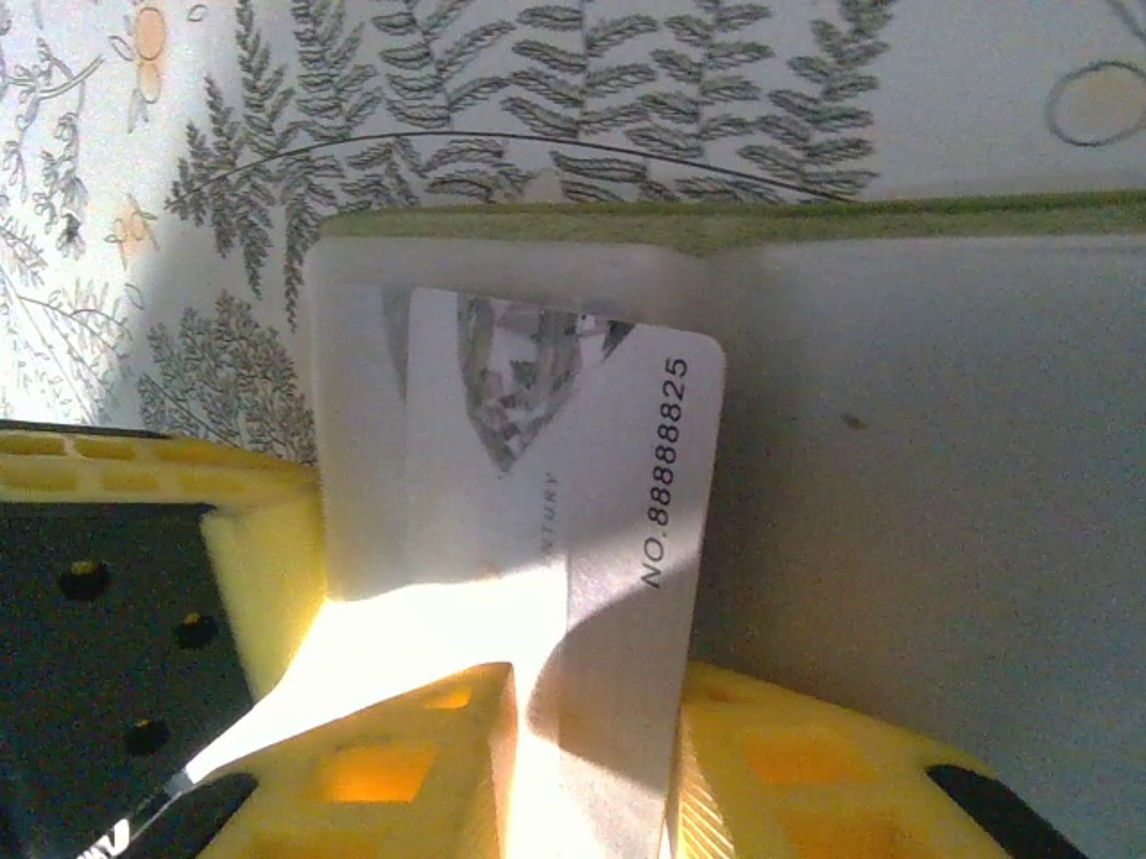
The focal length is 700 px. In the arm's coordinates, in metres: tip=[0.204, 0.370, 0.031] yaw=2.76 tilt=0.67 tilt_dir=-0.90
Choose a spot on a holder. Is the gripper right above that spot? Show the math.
Holder: pixel (896, 448)
Where the gripper would land: (587, 695)
Error right in the image: about 0.035 m
Error up in the image: about 0.034 m
Image right, in the arm's axes = (cos(yaw), sin(yaw)) = (cos(2.76), sin(2.76)) = (-0.928, 0.372)
Image up, in the arm's axes = (-sin(yaw), cos(yaw)) = (-0.372, -0.928)
Move = error right * image right + error up * image up = 0.035 * (-0.928, 0.372) + 0.034 * (-0.372, -0.928) = (-0.045, -0.019) m
New position = tip + move = (0.204, 0.370) + (-0.045, -0.019) = (0.159, 0.351) m
Distance to move = sqrt((-0.045)^2 + (-0.019)^2) = 0.049 m
Lined up (within 0.02 m)? 0.049 >= 0.02, so no
